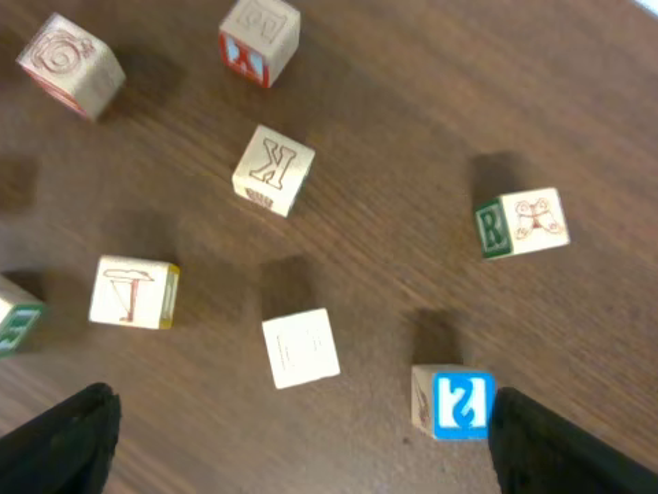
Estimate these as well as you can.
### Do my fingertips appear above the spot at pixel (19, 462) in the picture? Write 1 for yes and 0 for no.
1

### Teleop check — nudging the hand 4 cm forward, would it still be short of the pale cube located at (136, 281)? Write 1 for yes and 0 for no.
1

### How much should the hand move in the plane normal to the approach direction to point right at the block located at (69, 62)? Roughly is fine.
11 cm to the left; 6 cm up

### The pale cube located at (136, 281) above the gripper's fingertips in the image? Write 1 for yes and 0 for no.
1

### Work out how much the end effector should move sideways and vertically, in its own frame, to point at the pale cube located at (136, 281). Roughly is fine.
7 cm to the left; 3 cm down

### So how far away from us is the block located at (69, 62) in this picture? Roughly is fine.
Approx. 21 cm

